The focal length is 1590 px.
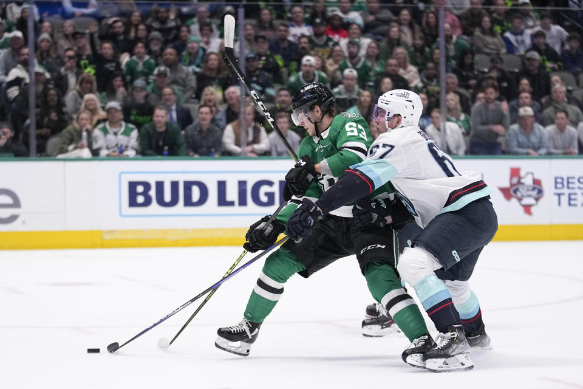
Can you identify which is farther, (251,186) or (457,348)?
(251,186)

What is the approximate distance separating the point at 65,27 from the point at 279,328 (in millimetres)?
8396

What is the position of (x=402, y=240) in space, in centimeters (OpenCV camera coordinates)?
(49, 20, 703)

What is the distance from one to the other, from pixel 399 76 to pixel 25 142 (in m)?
3.88

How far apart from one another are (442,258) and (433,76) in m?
10.6

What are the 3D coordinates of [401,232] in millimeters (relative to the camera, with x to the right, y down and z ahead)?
(481, 166, 6980)

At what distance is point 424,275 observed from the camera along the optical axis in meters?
5.94

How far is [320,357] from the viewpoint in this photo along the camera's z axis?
6617mm

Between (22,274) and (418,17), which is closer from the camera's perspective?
(22,274)

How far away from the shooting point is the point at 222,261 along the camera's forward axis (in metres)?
13.5

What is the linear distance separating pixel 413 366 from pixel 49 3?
10402mm

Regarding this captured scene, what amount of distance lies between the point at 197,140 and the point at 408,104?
31.3ft

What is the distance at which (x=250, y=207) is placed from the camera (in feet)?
52.5

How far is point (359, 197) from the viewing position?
604 centimetres

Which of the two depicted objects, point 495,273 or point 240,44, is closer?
point 495,273

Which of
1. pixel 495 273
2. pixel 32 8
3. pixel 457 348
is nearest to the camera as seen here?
pixel 457 348

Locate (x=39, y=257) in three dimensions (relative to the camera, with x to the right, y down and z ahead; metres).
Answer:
(-2.25, 0.56, 14.18)

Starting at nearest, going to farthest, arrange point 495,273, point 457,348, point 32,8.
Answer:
point 457,348, point 495,273, point 32,8

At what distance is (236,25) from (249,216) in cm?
194

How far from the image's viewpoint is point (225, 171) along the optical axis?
16.0 m

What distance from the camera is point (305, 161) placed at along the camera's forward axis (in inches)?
254

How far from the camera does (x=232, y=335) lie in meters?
6.67

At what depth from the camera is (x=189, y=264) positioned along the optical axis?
13.2 metres
